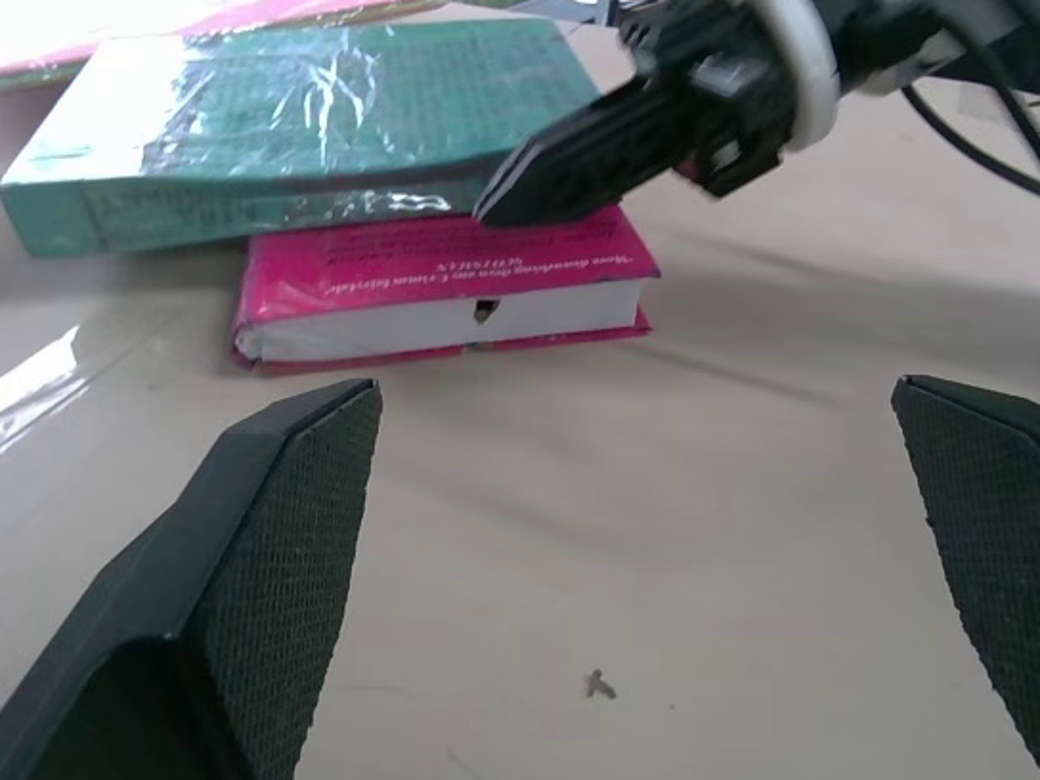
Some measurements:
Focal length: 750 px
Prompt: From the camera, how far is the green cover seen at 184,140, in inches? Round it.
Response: 12 inches

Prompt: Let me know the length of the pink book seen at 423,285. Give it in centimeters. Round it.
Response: 15 centimeters

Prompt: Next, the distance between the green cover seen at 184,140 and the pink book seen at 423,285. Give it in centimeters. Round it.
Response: 13 centimeters

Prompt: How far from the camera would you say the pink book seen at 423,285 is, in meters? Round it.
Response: 0.28 meters

